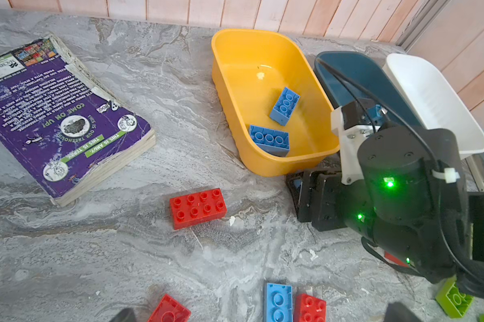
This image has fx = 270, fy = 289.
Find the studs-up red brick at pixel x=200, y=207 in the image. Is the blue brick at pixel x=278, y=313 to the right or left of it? Right.
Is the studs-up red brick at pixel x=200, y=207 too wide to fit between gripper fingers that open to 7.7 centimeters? Nope.
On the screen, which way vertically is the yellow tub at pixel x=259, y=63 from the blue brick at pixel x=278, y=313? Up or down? Up.
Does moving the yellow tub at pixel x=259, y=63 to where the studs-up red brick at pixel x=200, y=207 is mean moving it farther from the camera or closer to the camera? Closer.
